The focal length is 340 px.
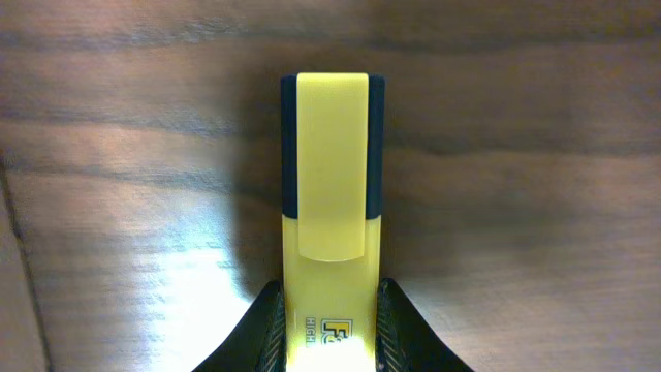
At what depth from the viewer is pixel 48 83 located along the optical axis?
0.08m

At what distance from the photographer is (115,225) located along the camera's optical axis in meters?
0.09

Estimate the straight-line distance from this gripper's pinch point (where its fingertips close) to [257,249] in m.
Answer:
0.03

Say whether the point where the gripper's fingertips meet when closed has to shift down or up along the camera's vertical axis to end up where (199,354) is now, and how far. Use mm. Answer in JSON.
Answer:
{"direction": "down", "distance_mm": 18}

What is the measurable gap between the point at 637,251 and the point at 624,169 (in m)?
0.03

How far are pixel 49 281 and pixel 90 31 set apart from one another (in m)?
0.07

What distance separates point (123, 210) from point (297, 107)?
5.9 cm

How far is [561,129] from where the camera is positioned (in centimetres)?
8.9

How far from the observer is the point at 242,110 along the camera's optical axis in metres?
0.09

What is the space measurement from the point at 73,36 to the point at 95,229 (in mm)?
51

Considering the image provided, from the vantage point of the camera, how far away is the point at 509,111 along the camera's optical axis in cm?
8.7

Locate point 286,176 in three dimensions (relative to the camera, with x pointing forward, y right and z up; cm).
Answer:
(7.6, -0.9, 0.2)

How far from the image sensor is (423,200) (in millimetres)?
92

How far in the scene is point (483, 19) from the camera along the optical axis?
0.270 ft

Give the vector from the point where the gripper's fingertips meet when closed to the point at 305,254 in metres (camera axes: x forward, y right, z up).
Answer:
(-0.017, -0.005, 0.019)

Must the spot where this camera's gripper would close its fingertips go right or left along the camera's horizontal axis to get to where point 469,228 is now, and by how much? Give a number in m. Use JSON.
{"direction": "right", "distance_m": 0.040}

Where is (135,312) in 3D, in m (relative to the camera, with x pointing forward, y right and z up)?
(0.099, -0.057, -0.038)

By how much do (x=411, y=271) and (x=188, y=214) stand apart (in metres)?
0.07

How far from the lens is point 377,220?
79mm

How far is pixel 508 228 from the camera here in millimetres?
95

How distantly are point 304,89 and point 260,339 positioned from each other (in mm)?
51

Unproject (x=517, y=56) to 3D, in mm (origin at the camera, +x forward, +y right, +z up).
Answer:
(84, 48, 33)
